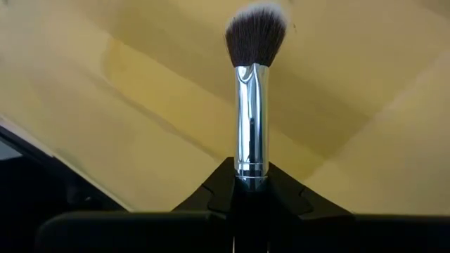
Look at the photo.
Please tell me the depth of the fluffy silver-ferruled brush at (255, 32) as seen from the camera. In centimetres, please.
8.1 cm.
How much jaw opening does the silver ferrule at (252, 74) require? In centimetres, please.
1.1 cm.
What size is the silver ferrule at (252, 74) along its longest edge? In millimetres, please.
45 mm.
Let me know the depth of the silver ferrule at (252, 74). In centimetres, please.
8.2 cm.
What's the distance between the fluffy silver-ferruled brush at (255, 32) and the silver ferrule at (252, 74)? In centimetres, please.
1.5 cm.
